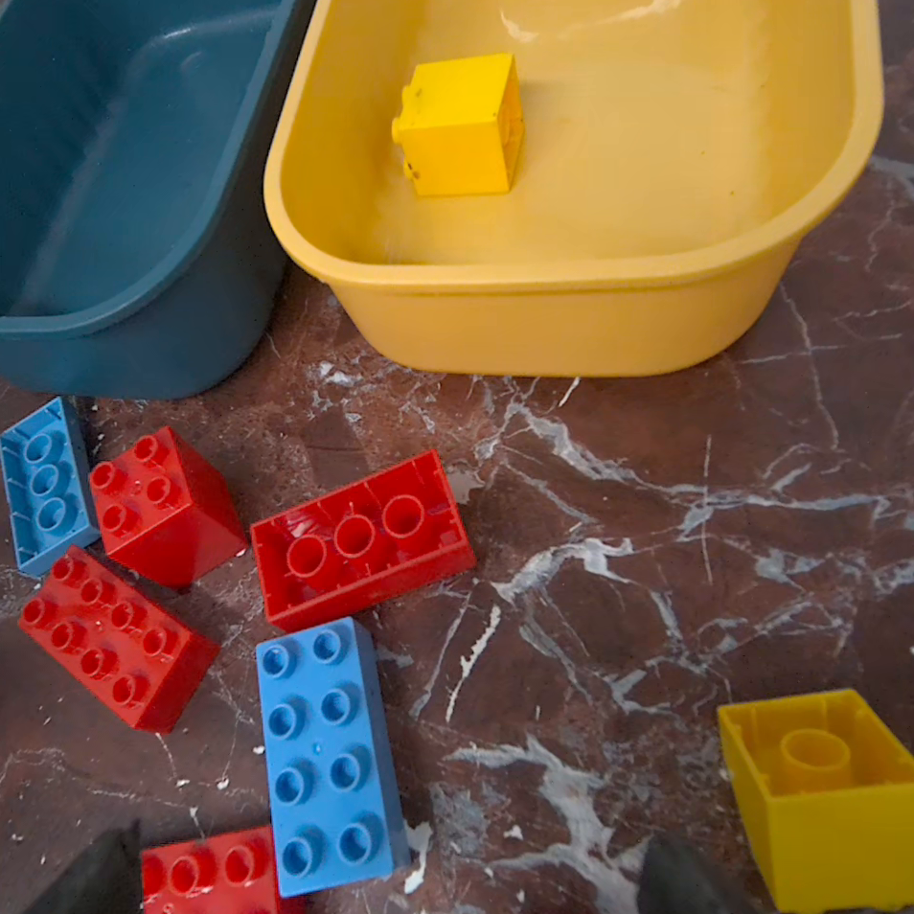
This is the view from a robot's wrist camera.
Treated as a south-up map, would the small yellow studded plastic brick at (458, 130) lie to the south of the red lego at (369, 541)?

yes

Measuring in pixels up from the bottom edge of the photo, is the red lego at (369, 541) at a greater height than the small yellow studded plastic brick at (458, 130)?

no

